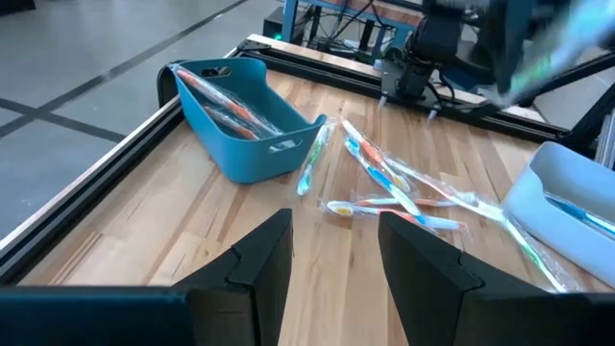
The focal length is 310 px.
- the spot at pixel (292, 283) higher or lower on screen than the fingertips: lower
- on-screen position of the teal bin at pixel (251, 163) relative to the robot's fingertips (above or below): above
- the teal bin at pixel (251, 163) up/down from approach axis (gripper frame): 5.6 cm down
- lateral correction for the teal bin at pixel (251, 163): 7.9 cm left
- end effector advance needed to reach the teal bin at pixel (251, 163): 25.1 cm
